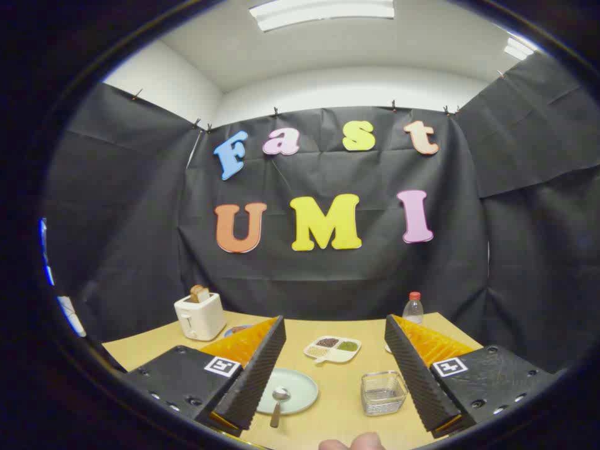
Which of these two is further from the camera: the white divided dish at column 332, row 349, pixel column 249, row 152? Reply in plain English.
Farther: pixel column 249, row 152
Which of these two is further from the camera: the white toaster at column 199, row 315, pixel column 412, row 288? Reply in plain English.
Farther: pixel column 412, row 288
Which of these two is further from the camera: pixel column 440, row 330, pixel column 430, row 129? Reply in plain English.
Farther: pixel column 430, row 129
Distance of the white toaster at column 199, row 315 relative to the white divided dish at column 332, row 349? Reply in plain English.
They're about 449 millimetres apart.
From the camera, how far is pixel column 303, row 217? Reply in plain English.
I'd estimate 1032 millimetres.
What depth would a depth sensor at the camera report for pixel column 269, row 235? Reply in plain English.
1062 millimetres, roughly.
Camera-to-pixel column 504, row 281 range? Reply in plain English.
I'd say 510 millimetres.
How far is it from pixel column 269, row 235 over to pixel column 430, row 129? Reply in plain English.
approx 1201 millimetres
